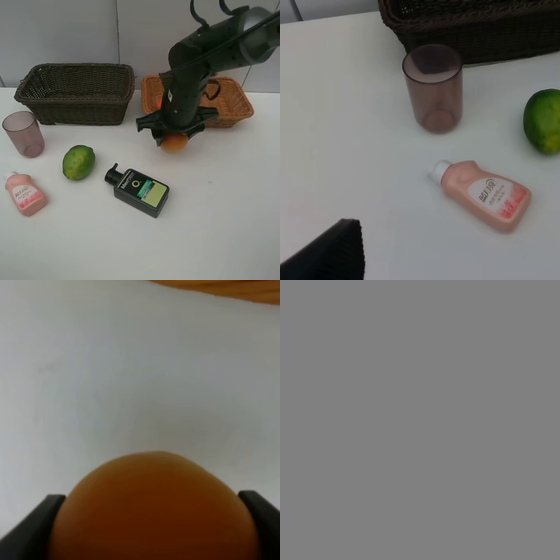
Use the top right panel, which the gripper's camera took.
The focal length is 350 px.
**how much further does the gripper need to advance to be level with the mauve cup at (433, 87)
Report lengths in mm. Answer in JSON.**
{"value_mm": 279}

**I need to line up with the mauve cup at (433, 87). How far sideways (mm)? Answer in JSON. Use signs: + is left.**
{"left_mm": 39}

